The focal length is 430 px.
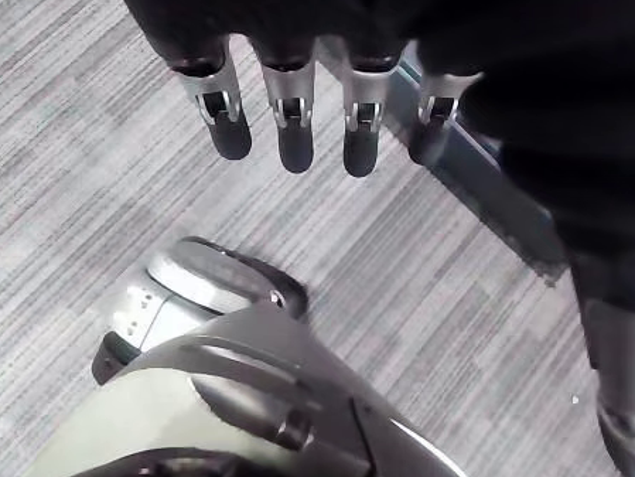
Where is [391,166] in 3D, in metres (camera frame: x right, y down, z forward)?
(0.110, -0.106, 0.640)

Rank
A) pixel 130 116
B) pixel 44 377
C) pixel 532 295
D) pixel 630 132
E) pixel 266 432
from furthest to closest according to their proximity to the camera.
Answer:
1. pixel 532 295
2. pixel 130 116
3. pixel 44 377
4. pixel 266 432
5. pixel 630 132

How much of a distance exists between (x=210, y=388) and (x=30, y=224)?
506 mm

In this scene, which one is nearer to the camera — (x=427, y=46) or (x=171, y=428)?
(x=427, y=46)

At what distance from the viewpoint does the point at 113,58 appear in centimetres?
58.5

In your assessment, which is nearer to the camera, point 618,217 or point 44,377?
point 618,217

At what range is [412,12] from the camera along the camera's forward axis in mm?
69

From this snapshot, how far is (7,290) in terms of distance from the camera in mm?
527

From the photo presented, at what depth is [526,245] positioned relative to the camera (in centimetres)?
64.0

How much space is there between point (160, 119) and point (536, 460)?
708mm

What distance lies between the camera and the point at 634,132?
59 millimetres

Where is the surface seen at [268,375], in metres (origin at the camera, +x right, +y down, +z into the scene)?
(-0.018, 0.049, 0.153)

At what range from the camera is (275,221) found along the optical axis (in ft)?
1.951

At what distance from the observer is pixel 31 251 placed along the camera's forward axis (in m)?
0.537

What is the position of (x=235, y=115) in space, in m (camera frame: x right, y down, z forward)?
(-0.028, -0.042, 0.153)

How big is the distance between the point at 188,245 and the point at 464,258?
1.277 feet

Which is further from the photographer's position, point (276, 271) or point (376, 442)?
point (276, 271)

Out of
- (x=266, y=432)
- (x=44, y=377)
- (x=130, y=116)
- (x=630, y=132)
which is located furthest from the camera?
(x=130, y=116)

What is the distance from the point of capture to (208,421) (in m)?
0.135

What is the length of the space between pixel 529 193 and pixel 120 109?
59.3cm

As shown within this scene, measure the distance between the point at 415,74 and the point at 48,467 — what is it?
1.694 feet

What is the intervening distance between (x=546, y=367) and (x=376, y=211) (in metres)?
0.349

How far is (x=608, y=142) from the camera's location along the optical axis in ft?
0.201
